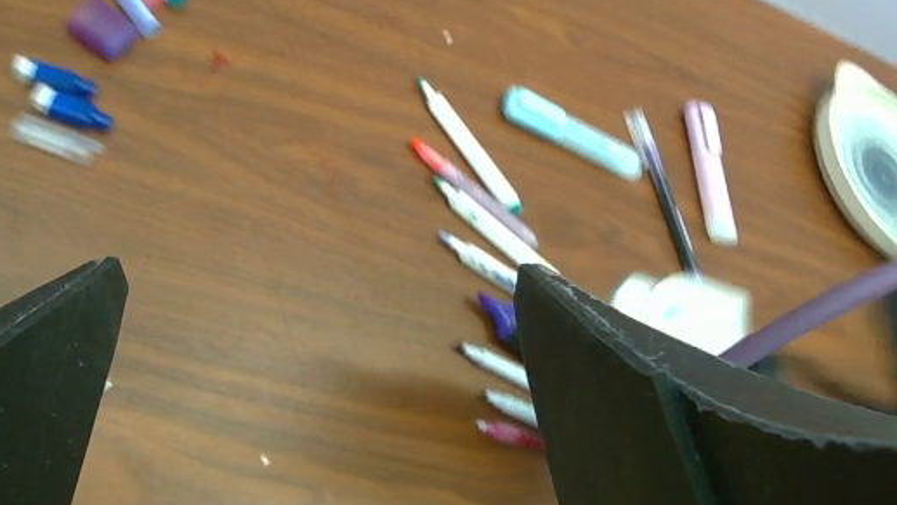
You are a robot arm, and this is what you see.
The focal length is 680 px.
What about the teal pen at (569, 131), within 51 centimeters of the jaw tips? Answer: Yep
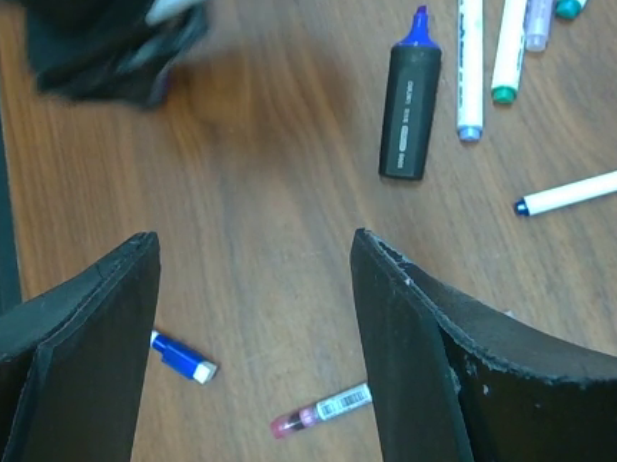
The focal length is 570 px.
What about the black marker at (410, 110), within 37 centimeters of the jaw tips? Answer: Yep
